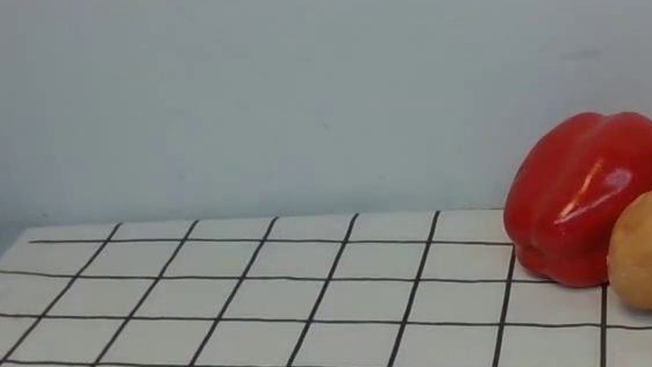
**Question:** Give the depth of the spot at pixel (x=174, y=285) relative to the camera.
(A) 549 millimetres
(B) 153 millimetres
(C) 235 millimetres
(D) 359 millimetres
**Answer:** A

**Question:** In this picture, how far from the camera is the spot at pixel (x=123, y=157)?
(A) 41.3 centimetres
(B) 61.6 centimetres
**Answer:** B

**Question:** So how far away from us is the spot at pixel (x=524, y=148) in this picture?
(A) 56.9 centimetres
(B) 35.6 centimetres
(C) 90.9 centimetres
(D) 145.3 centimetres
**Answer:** A

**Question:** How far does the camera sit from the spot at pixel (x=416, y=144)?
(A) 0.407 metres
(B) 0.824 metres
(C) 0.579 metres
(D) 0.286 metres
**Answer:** C

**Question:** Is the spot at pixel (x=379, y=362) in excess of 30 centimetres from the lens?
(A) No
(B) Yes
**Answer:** B

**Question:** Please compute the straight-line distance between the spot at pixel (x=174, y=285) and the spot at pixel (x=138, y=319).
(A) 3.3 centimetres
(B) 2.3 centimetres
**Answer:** A

